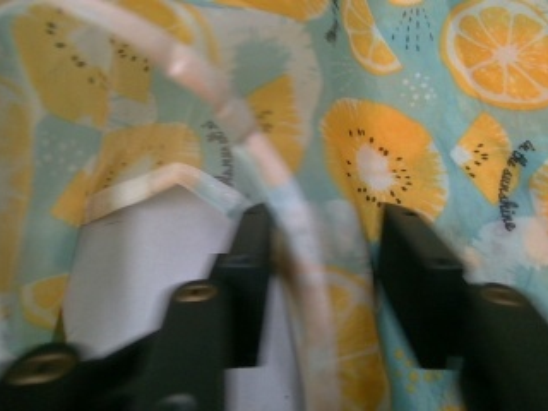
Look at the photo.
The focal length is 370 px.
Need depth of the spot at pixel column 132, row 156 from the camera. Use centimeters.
11.1cm
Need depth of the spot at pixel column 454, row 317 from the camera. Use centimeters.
6.8cm
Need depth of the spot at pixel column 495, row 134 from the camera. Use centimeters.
9.7cm
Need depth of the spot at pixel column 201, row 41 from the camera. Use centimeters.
11.0cm
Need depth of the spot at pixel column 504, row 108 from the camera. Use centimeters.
10.1cm
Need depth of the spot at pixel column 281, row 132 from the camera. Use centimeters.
9.9cm
